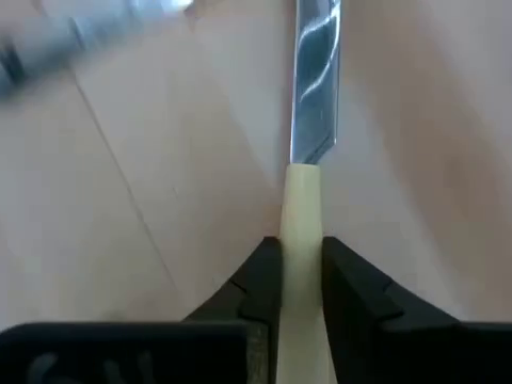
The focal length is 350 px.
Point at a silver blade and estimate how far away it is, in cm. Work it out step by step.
Pixel: (314, 138)
Opposite edges: (294, 80), (337, 82)
Size in pixels = √((337 − 294)² + (82 − 80)²) = 43 px
Physical size ≈ 1.6 cm
Depth = focal length × physical size / size in pixels = 350 × 1.6 / 43 = 13.0 cm
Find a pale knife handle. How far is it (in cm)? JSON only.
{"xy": [304, 367], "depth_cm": 10.2}
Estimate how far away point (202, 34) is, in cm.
12.5
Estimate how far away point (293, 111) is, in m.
0.123
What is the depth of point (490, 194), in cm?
12.8
